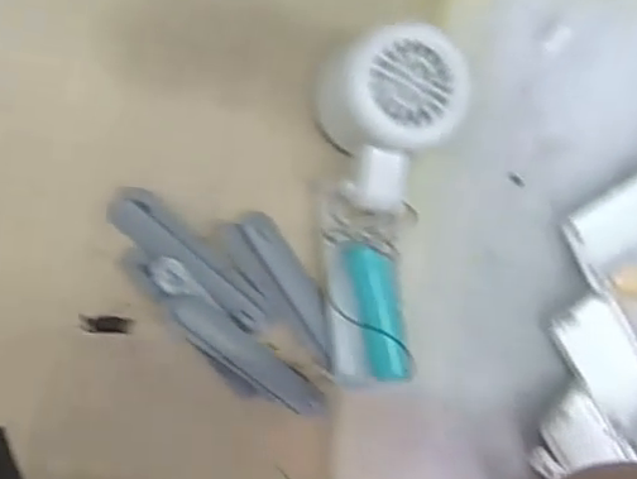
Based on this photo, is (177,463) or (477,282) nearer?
(177,463)

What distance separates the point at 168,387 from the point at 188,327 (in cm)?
3.2

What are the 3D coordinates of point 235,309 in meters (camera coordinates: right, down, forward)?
(-0.041, 0.034, 0.369)

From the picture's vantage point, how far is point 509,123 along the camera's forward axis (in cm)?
41.1

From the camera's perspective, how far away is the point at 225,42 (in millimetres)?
364

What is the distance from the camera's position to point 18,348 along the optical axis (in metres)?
0.343

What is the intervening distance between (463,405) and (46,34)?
284mm

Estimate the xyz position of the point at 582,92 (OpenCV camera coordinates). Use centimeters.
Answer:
(13.3, -7.5, 41.9)

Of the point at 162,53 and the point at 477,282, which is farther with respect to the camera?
the point at 477,282

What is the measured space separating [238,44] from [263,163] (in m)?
0.059

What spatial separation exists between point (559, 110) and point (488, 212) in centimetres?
6.4

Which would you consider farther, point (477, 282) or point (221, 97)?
point (477, 282)

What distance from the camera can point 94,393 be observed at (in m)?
0.355

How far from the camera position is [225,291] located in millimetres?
368

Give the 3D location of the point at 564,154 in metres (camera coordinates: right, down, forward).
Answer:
(0.124, -0.044, 0.418)

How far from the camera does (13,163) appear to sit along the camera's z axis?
34.2 cm

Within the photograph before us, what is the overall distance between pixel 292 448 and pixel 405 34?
0.684 feet

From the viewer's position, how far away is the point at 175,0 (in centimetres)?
35.7

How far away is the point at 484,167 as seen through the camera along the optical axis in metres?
0.409

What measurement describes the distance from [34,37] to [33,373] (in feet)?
0.530

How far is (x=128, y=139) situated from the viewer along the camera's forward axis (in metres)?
0.359
